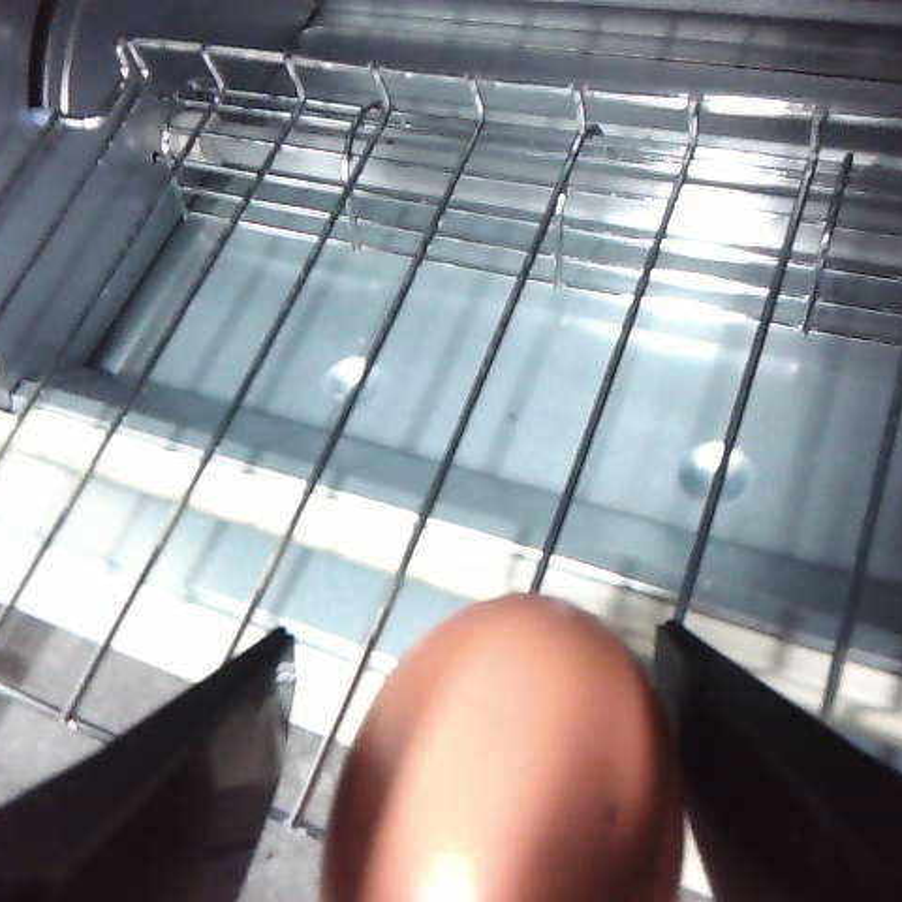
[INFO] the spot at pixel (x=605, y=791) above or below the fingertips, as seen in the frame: Below.
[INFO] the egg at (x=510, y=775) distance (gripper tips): 1.4 inches.
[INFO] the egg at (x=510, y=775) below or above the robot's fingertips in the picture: Below.
